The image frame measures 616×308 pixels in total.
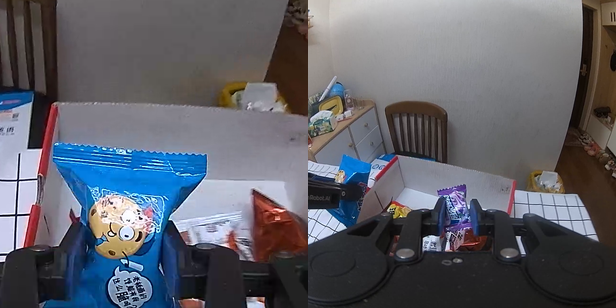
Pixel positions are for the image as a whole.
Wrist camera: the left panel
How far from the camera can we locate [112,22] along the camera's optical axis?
3.374 feet

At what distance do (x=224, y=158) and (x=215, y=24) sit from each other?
2.793ft

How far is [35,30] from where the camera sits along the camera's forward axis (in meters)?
0.889

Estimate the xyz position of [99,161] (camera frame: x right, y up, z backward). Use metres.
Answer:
(-0.022, -0.003, -0.148)

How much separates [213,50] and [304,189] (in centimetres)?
91.5

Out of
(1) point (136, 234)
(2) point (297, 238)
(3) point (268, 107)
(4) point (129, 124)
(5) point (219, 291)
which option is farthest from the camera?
(3) point (268, 107)

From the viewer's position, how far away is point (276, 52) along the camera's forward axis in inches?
86.52

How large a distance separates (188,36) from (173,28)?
0.207 ft

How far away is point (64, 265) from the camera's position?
10.0 centimetres

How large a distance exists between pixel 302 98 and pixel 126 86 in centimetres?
114.7

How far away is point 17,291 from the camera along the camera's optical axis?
0.245ft

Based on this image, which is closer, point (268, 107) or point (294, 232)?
point (294, 232)

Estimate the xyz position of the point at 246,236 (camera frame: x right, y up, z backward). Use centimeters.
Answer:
(9.2, -8.1, -34.6)

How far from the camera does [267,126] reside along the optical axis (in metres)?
0.370

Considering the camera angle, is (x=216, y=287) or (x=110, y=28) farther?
(x=110, y=28)

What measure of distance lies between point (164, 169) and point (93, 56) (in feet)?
3.352

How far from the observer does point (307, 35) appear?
92.27 inches

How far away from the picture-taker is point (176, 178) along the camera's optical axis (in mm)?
147

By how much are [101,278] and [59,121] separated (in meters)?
0.238

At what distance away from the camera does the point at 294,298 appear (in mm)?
73

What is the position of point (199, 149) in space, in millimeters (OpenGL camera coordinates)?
(50, 5, -389)

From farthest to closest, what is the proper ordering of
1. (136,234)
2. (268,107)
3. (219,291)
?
(268,107), (136,234), (219,291)

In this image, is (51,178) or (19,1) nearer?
(51,178)
